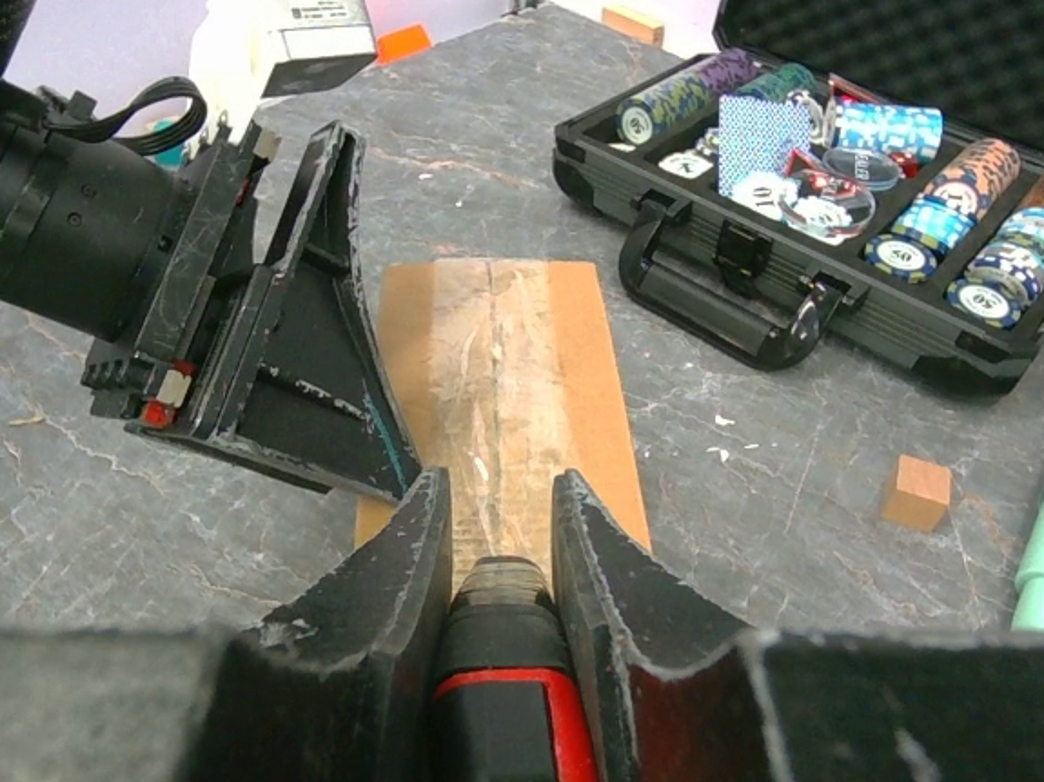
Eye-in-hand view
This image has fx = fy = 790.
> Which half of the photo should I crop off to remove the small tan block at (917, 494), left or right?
right
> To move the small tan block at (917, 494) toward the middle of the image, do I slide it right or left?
left
